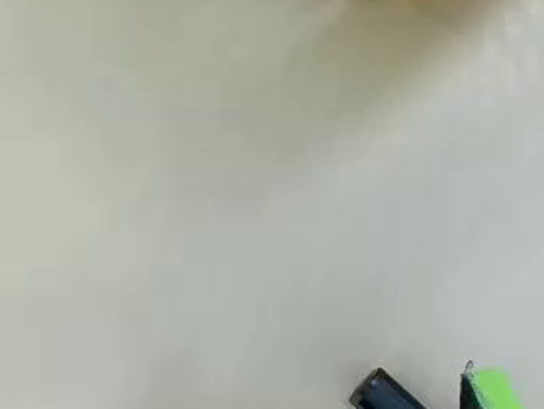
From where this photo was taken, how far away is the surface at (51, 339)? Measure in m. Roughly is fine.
0.26 m
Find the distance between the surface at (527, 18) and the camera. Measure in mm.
247 mm
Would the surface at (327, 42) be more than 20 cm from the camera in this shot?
yes
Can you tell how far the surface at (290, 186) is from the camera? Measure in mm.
251 mm
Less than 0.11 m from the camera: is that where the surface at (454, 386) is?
no
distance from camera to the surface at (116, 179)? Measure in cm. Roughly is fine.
26 cm
